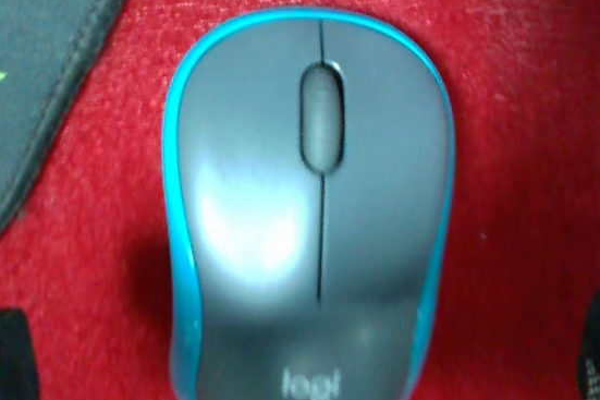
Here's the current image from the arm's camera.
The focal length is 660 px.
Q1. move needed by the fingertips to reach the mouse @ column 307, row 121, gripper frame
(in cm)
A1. 0.1 cm right, 4.2 cm up, 0.5 cm forward

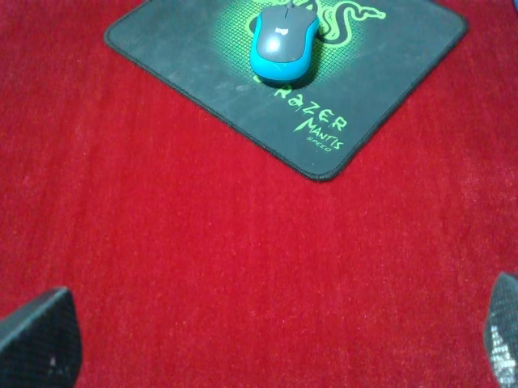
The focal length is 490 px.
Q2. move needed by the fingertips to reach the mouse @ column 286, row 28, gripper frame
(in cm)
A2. 1.8 cm right, 4.2 cm up, 35.1 cm forward

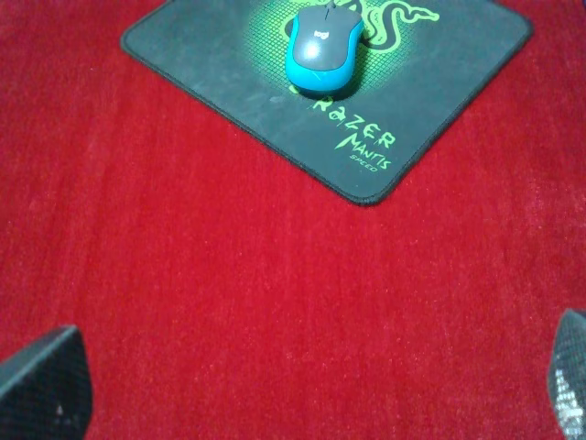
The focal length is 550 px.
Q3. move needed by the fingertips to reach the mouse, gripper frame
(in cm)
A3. 1.5 cm right, 2.4 cm up, 33.7 cm forward

